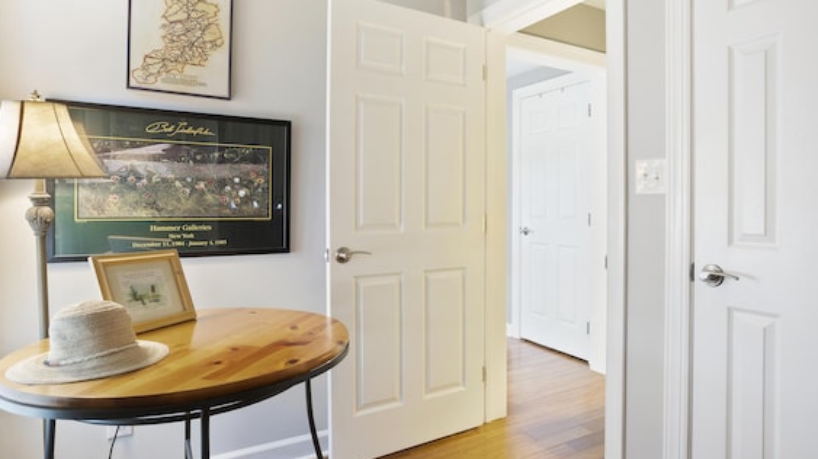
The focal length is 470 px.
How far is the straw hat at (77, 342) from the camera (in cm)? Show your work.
Edges: (7, 378), (168, 346)
Physical size ≈ 35.6 cm
Apparent size = √((168 − 7)² + (378 − 346)²) = 164 px
Distance from the camera = focal length × physical size ÷ apparent size = 470 × 35.6 ÷ 164 = 102.0 cm
